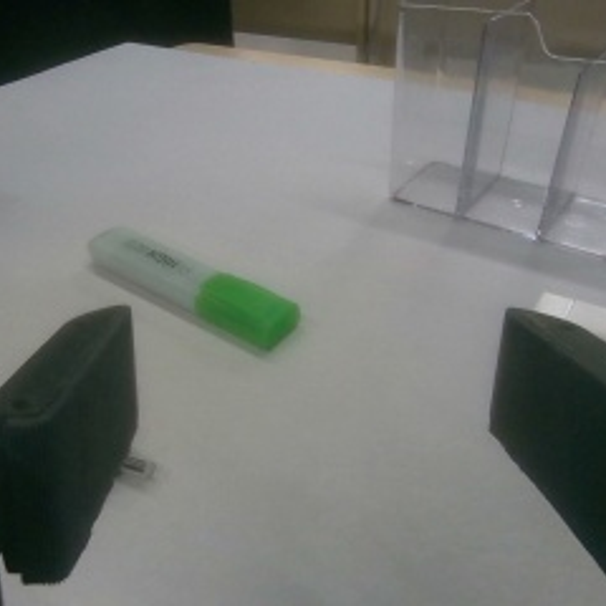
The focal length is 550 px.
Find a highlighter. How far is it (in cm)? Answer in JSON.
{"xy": [210, 294], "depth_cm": 23.6}
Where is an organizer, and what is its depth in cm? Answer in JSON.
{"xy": [554, 89], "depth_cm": 23.4}
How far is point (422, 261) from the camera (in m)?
0.265
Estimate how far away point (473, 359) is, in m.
0.212
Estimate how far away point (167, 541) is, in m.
0.165
